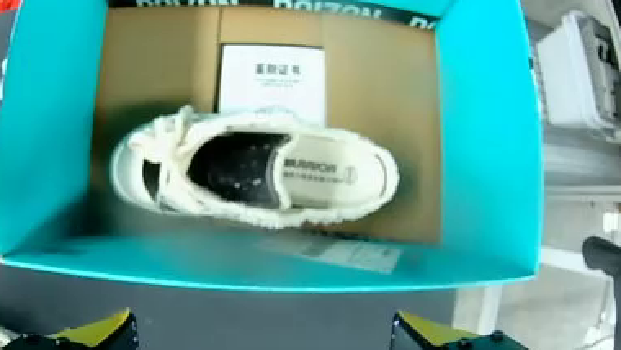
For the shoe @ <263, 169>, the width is 88 mm.
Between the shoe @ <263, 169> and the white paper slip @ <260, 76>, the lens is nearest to the shoe.
